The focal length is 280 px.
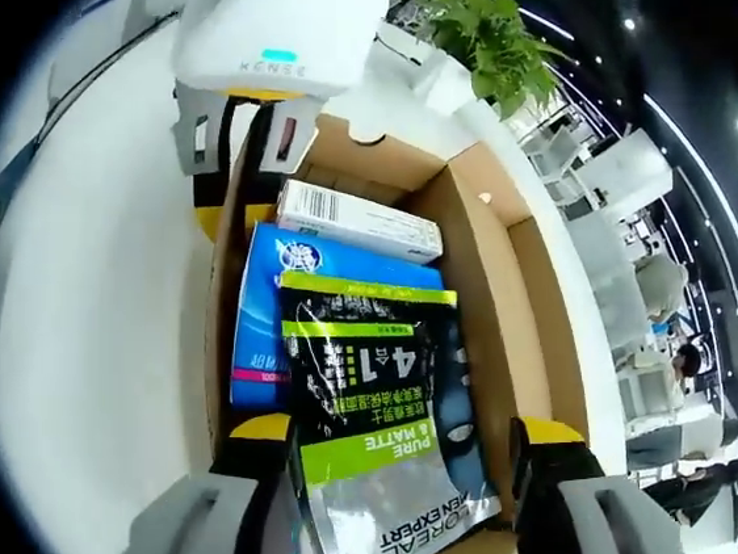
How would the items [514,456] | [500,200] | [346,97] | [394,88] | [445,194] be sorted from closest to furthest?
1. [514,456]
2. [445,194]
3. [500,200]
4. [346,97]
5. [394,88]

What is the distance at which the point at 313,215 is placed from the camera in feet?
0.517

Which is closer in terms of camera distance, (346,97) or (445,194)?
(445,194)

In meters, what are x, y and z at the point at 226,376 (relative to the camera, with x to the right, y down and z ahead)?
(-0.068, 0.045, 0.112)

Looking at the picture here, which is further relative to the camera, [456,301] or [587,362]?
[587,362]

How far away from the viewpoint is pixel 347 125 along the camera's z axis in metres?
0.169

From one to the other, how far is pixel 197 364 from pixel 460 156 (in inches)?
9.72

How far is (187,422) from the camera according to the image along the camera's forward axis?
0.394 ft

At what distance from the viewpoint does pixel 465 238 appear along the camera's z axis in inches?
7.40

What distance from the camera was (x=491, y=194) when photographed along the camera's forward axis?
0.845ft

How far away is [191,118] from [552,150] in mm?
2641

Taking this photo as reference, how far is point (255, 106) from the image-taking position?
0.878ft

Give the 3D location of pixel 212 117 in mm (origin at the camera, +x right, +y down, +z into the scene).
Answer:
(-76, -77, 101)

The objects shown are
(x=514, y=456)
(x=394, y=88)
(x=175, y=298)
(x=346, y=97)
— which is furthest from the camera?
(x=394, y=88)

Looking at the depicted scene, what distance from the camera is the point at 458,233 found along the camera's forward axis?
0.193 meters

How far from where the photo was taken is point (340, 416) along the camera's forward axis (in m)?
0.115

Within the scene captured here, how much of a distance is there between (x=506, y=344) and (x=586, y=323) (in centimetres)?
51.7

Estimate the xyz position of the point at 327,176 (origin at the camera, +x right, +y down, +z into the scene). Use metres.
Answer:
(-0.032, -0.077, 0.201)

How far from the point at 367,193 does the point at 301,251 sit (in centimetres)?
10.0

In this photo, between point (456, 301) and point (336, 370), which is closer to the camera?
point (336, 370)

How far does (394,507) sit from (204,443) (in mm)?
113

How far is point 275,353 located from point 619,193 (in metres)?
5.204

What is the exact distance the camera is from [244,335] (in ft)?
0.376
